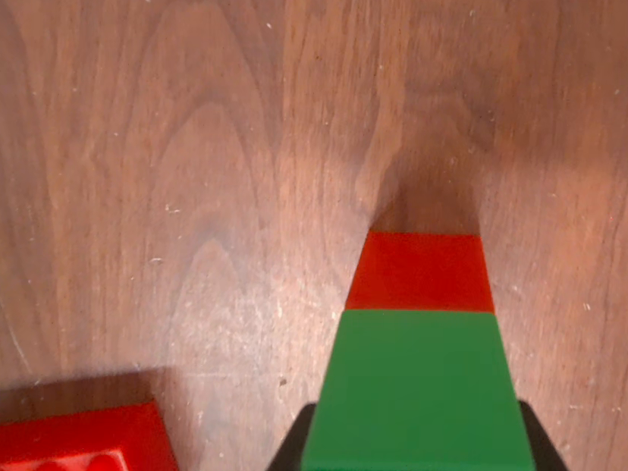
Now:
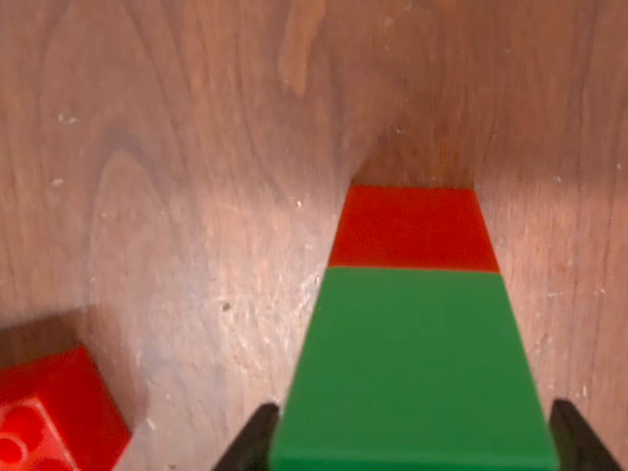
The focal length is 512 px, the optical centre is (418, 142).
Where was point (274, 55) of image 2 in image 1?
[354, 177]
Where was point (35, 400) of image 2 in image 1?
[117, 453]
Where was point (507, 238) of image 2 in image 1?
[537, 352]
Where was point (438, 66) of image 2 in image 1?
[492, 200]
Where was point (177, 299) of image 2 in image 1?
[241, 371]
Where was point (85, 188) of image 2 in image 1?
[179, 268]
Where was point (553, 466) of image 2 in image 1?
on the gripper
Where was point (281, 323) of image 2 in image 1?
hidden
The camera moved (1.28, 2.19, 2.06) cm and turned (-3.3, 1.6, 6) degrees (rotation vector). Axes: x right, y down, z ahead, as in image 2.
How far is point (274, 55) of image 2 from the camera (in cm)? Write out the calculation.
Match in image 1: (354, 177)
Lens distortion: small, but non-square pixels can throw off triangulation
Depth ~ 12.1 cm
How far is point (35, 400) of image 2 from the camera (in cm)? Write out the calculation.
Match in image 1: (117, 453)
Lens distortion: small, but non-square pixels can throw off triangulation
Depth ~ 12.1 cm
